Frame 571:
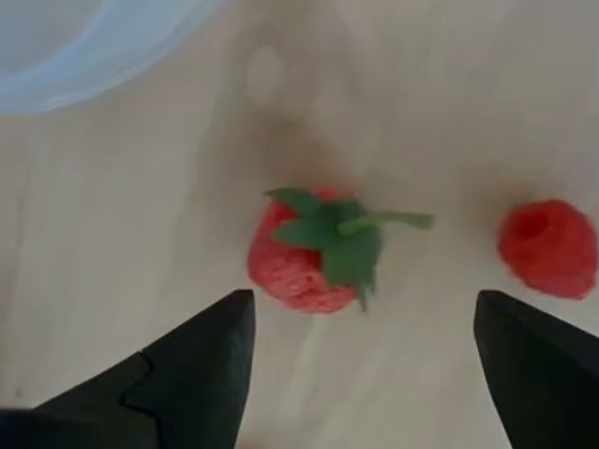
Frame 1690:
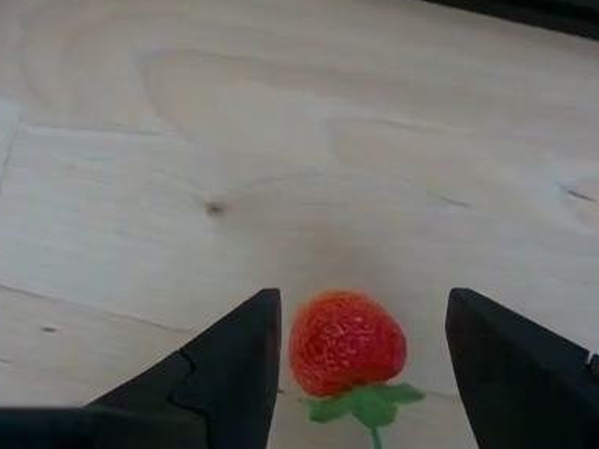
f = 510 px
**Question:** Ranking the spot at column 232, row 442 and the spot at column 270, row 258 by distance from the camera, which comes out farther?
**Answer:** spot at column 270, row 258

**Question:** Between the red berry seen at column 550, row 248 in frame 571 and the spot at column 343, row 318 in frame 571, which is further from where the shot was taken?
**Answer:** spot at column 343, row 318 in frame 571

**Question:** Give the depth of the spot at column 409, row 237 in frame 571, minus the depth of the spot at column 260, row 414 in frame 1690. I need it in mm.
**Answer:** 64

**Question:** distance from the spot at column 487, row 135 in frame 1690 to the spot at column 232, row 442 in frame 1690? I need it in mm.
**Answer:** 100

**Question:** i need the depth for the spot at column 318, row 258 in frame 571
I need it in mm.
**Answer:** 122

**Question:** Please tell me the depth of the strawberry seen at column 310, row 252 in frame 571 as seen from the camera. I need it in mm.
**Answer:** 122

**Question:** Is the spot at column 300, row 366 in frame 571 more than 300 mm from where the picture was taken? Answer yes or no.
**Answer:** no

